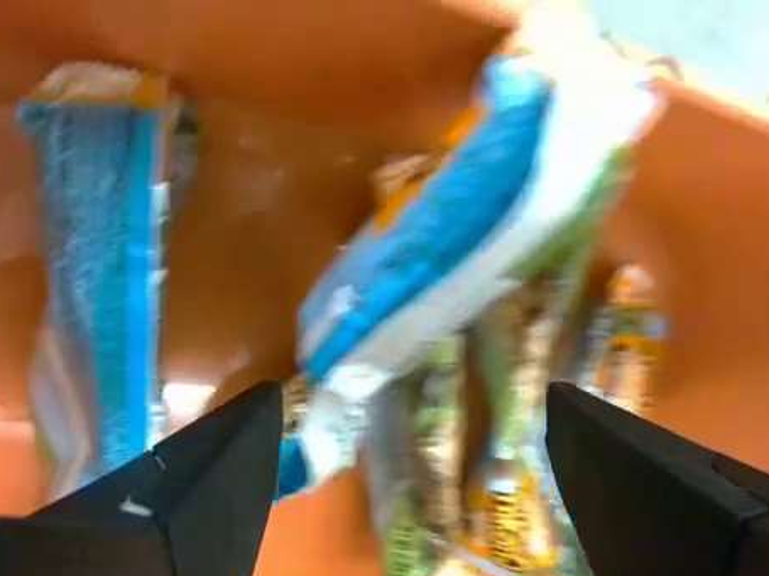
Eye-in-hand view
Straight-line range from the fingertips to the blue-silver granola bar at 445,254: 0.032 m.
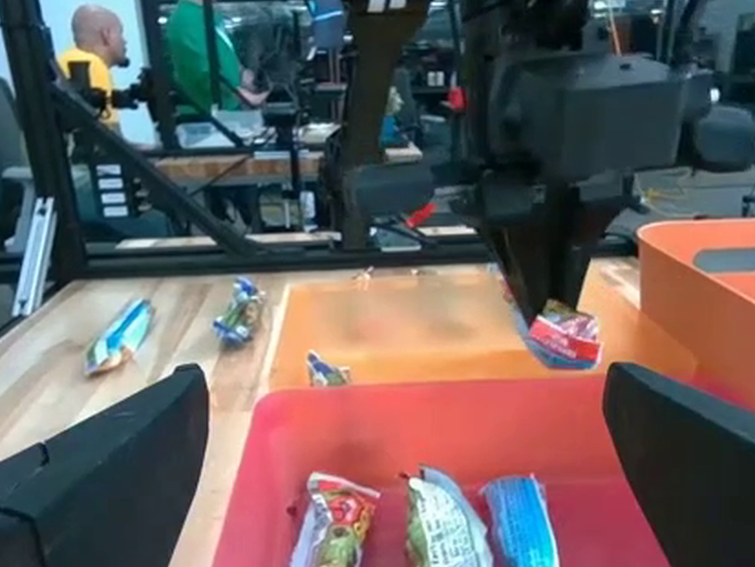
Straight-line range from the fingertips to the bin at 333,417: 0.226 m.
